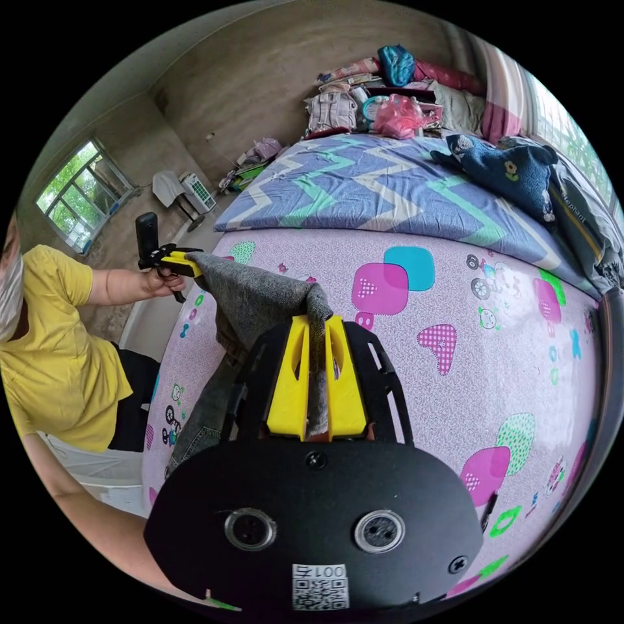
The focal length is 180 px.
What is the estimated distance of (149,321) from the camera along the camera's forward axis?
1860 mm

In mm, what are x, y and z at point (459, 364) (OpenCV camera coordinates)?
(280, 87, 278)

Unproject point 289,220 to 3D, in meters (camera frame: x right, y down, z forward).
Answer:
(-0.078, -0.311, 0.527)

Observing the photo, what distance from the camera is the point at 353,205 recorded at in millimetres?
460

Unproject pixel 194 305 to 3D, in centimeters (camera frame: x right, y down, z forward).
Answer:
(-40.7, -4.6, 54.6)

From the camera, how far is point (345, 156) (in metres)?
0.632

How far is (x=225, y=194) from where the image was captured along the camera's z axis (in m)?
2.663

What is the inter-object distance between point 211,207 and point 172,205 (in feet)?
2.324

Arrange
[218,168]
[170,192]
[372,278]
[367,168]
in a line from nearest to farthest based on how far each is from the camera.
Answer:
[372,278] → [367,168] → [170,192] → [218,168]

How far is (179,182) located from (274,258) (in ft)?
10.246

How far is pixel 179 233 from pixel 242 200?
113.98 inches

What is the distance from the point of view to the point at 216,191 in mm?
2733

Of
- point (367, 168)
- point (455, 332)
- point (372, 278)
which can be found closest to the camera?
point (455, 332)

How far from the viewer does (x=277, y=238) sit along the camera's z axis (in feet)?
1.830

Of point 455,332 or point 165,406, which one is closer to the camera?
point 455,332

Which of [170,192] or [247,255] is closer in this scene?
[247,255]

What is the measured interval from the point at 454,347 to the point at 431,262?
0.209 m

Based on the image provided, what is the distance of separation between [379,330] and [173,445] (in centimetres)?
64.8

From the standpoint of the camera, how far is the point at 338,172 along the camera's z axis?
22.39 inches

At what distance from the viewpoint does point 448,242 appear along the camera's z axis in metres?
0.383

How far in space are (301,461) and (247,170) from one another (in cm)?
326.5

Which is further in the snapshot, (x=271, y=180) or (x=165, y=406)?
(x=271, y=180)

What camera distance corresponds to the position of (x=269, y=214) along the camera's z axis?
1.799ft
